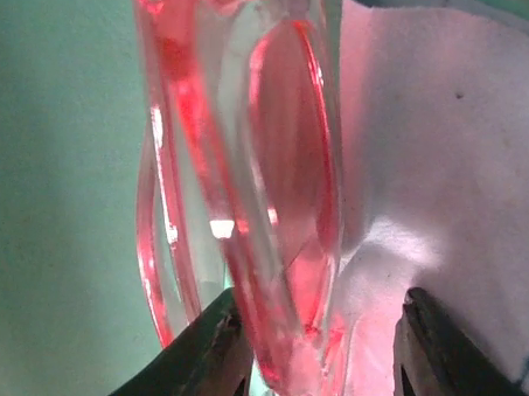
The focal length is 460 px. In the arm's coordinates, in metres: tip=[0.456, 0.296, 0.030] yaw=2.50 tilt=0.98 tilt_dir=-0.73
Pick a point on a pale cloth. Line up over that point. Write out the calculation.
Pale cloth: pixel (471, 174)
Going straight down, the gripper lands at: (369, 283)
Gap right in the picture ~ 0.022 m
Gap up in the picture ~ 0.036 m
Picture right, in the arm's axes = (cos(yaw), sin(yaw)) = (cos(2.50), sin(2.50)) = (-0.801, 0.598)
Picture up, in the arm's axes = (-sin(yaw), cos(yaw)) = (-0.598, -0.801)
Move = gap right * picture right + gap up * picture up = 0.022 * (-0.801, 0.598) + 0.036 * (-0.598, -0.801) = (-0.039, -0.016) m
Target = tip + move = (0.456, 0.296) + (-0.039, -0.016) = (0.417, 0.280) m
Length of the move = sqrt((-0.039)**2 + (-0.016)**2) = 0.042 m
Lined up before the move (within 0.02 m)? 0.042 >= 0.02, so no
